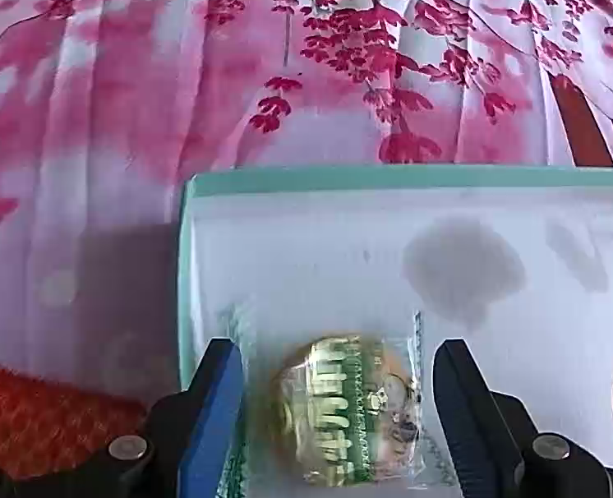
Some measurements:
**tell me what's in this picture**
a gripper's two dark fingers are either side of a round item in a shiny clear wrapper with green and gold printing, in a white tray with a green rim on a pink floral cloth.

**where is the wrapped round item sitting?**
it's in the white tray with the green rim, between the gripper's fingers.

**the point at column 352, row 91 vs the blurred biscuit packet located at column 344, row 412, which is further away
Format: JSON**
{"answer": "point at column 352, row 91"}

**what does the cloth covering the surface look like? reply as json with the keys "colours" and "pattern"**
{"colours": ["pink", "white"], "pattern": "floral"}

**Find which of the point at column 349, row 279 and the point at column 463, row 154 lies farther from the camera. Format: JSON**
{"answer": "point at column 463, row 154"}

